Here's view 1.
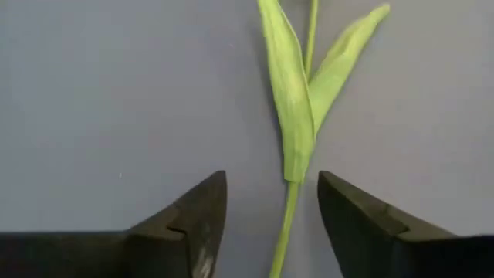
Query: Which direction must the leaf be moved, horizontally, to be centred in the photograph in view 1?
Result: left
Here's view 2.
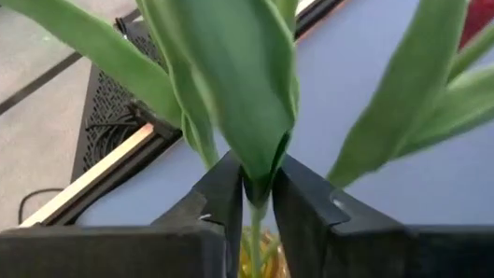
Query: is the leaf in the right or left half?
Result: right
